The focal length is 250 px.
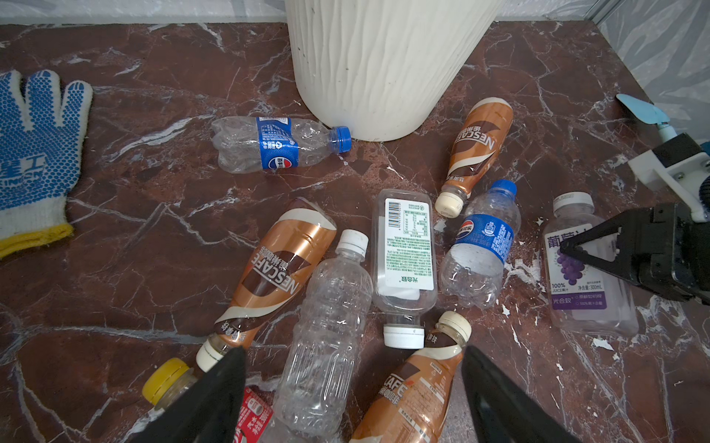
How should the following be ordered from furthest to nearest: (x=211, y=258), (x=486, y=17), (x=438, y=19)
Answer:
1. (x=211, y=258)
2. (x=486, y=17)
3. (x=438, y=19)

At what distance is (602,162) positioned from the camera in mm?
424

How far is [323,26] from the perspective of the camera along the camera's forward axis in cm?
23.1

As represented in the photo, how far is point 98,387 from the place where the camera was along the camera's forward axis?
0.220m

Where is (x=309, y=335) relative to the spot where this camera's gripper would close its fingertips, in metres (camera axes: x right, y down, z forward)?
(-0.037, 0.040, 0.115)

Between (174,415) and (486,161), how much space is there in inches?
13.92

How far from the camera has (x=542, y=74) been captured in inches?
18.81

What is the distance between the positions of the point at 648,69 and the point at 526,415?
857 mm

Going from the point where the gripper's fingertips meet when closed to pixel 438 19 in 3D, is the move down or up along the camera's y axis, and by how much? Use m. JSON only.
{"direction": "up", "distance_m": 0.204}

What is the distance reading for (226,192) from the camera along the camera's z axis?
297mm

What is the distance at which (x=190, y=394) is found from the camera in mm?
71

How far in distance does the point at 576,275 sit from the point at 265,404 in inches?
13.66

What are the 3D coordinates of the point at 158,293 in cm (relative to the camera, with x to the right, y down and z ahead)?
(-19.7, 6.9, 25.1)

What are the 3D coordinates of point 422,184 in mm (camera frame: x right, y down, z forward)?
(95, -47, 348)

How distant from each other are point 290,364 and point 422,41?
28.2cm

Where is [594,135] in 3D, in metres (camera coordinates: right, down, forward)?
(0.429, -0.141, 0.443)

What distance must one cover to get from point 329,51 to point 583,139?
46.6 cm

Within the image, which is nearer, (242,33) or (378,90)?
(378,90)

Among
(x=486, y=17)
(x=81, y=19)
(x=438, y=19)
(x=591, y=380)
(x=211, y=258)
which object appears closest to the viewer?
(x=438, y=19)

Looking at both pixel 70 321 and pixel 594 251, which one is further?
pixel 594 251

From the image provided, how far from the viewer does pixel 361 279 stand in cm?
23.5

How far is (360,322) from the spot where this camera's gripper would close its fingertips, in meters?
0.138

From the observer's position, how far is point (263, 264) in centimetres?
22.2

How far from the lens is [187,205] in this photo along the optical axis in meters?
0.284

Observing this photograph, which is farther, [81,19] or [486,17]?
[81,19]

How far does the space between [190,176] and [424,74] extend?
0.935 feet

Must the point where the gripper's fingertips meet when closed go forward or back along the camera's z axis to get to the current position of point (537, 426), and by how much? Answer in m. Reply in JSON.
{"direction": "back", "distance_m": 0.036}
